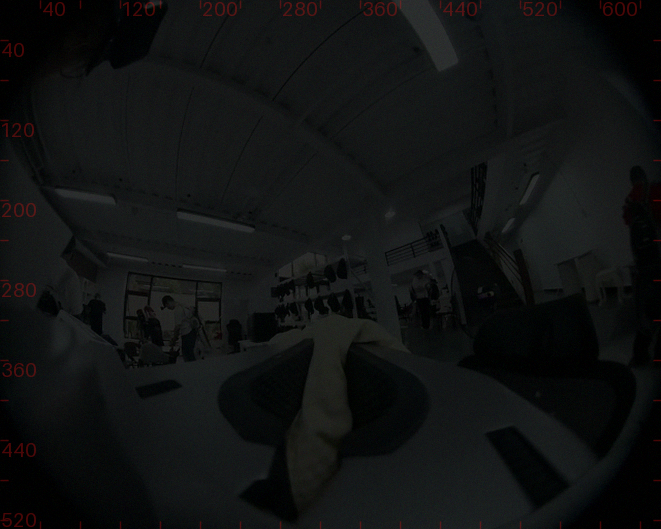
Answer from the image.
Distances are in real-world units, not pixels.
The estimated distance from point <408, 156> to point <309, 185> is 1.39 m.
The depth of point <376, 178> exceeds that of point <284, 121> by 1.01 m.
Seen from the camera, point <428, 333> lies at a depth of 3.02 m.
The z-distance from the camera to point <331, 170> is 1.83 m.
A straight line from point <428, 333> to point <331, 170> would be 3.76 m long.
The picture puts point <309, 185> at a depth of 2.04 m.
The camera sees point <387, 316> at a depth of 1.94 m.
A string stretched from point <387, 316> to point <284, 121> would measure 2.41 m.
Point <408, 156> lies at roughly 1.64 m from the camera.
